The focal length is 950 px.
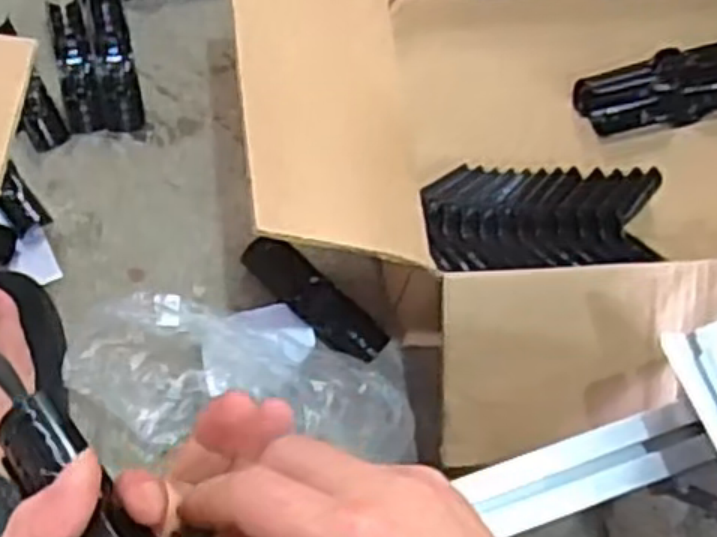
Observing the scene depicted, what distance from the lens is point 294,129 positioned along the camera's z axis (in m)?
0.597

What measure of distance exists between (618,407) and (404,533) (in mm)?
425

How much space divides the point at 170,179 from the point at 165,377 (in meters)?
0.192

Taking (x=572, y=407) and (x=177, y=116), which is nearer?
(x=572, y=407)

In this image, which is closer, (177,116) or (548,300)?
(548,300)

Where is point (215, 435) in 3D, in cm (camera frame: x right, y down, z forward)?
(-4.9, 5.8, 32.3)

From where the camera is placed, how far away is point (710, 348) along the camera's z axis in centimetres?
56.6

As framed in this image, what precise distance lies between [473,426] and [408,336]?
0.352 ft

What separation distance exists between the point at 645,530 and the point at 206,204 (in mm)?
420

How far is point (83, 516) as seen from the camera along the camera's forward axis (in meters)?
0.290

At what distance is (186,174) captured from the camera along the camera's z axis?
796mm

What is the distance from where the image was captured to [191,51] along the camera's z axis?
840mm

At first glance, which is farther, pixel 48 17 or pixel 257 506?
pixel 48 17

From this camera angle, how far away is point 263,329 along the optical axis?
73.4cm

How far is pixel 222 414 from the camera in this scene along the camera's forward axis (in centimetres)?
32.1

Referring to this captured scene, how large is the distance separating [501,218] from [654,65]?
0.596ft

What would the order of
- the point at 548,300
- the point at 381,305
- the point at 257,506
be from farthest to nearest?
the point at 381,305 → the point at 548,300 → the point at 257,506

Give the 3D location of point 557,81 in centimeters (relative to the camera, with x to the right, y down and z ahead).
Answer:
(15.3, -14.6, 80.1)

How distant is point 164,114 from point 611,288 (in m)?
0.394

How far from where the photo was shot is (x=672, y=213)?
75.9 centimetres

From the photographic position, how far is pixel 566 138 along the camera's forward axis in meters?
0.764

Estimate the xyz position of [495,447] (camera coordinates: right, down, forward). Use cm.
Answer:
(9.2, 12.4, 66.4)

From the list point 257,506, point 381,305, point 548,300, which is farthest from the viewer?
point 381,305
